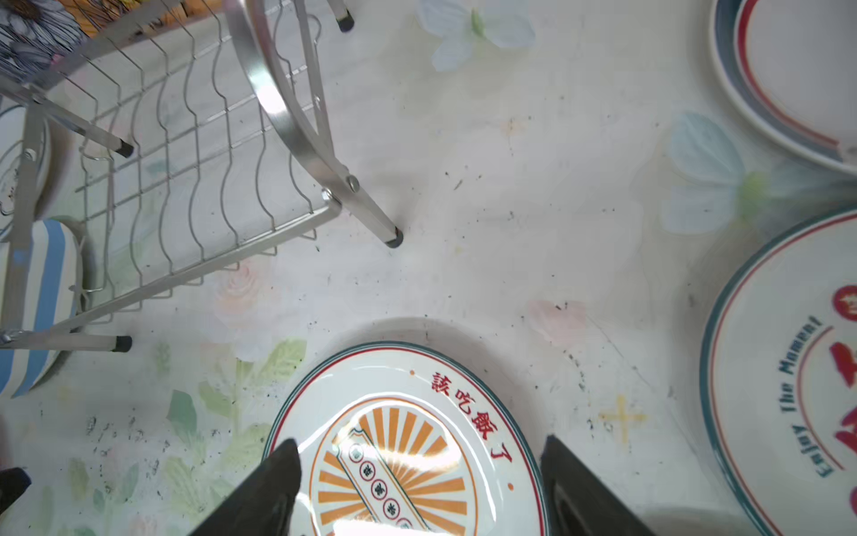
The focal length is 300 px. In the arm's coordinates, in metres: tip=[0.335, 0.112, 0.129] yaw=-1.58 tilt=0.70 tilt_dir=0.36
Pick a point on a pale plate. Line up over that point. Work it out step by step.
Pale plate: pixel (418, 456)
Where the gripper would land: (470, 393)
Error right in the picture ≈ -0.041 m
Error up in the picture ≈ -0.045 m
Picture right, in the arm's axes = (cos(yaw), sin(yaw)) = (cos(-1.58), sin(-1.58)) = (-0.009, -1.000)
Picture up, in the arm's axes = (-sin(yaw), cos(yaw)) = (1.000, -0.009)
Move = error right × picture right + error up × picture up = -0.041 × (-0.009, -1.000) + (-0.045) × (1.000, -0.009) = (-0.045, 0.041) m
Goal = tip + move = (0.335, 0.112) + (-0.045, 0.041) = (0.290, 0.153) m
Length of the move = √((-0.045)² + 0.041²) = 0.061 m
Lined up to begin with (within 0.02 m)? 0.061 ≥ 0.02, so no
